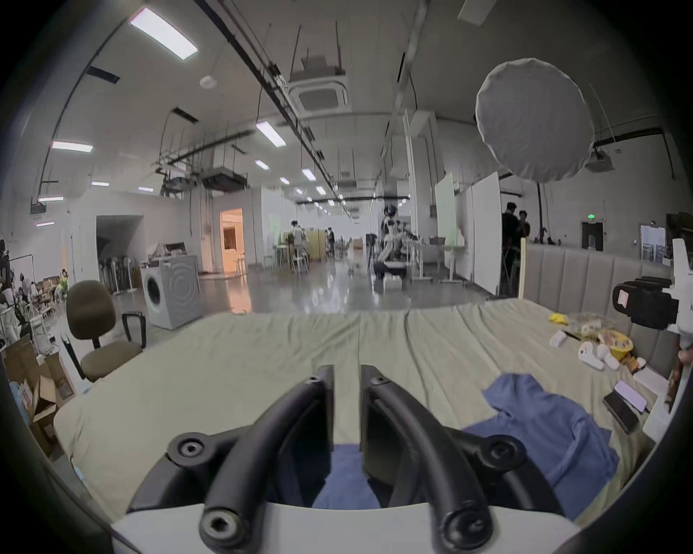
1. Say the depth of the spot at (206,404). [meters]
0.38
2. Say the depth of the spot at (354,412). [meters]
0.40
3. Say the depth of the spot at (482,161). [meters]
5.71
4. Say the depth of the spot at (370,357). [meters]
0.64
5. Say the depth of the spot at (241,258). [meters]
6.73
